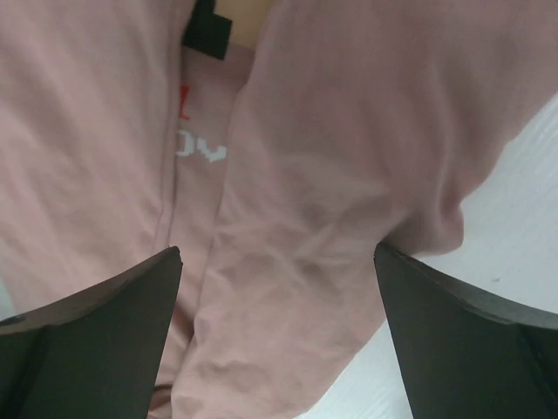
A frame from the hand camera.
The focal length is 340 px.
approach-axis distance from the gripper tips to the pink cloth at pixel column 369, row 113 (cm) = 2.4
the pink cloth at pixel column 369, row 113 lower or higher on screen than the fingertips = higher
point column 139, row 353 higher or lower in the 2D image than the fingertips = lower
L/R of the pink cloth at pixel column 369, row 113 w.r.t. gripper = right
